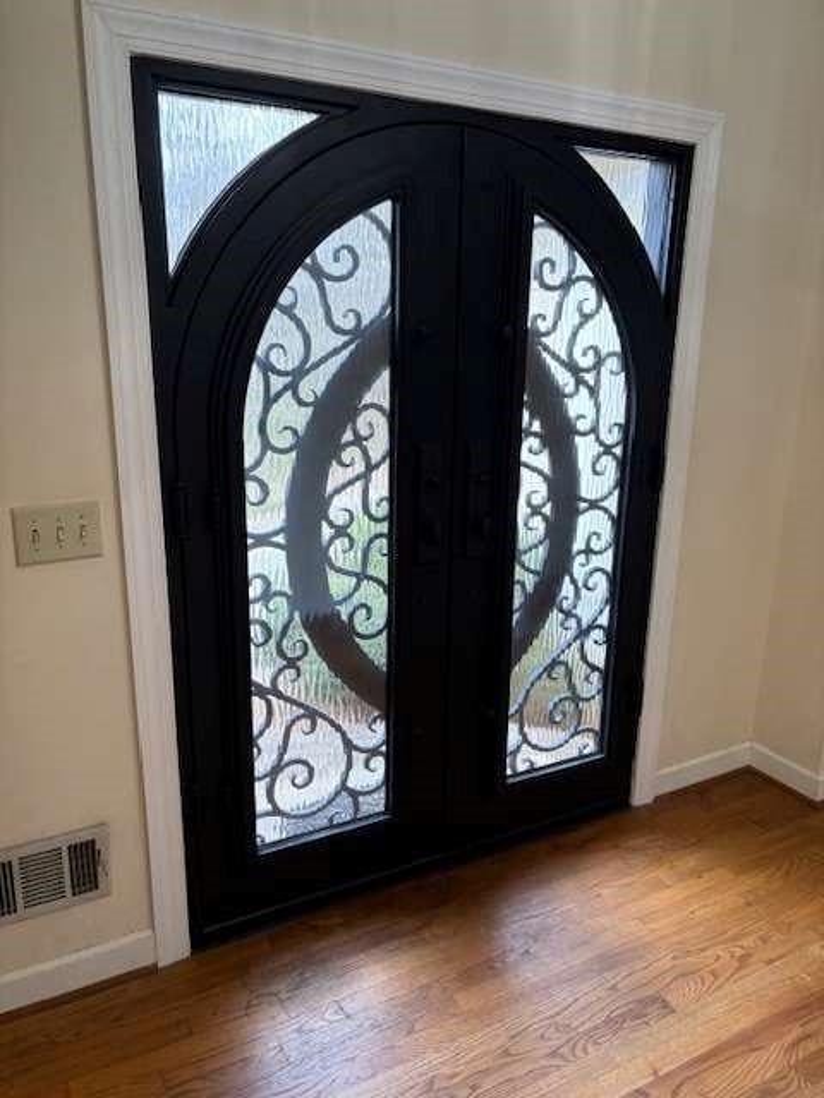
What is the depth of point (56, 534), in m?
1.622
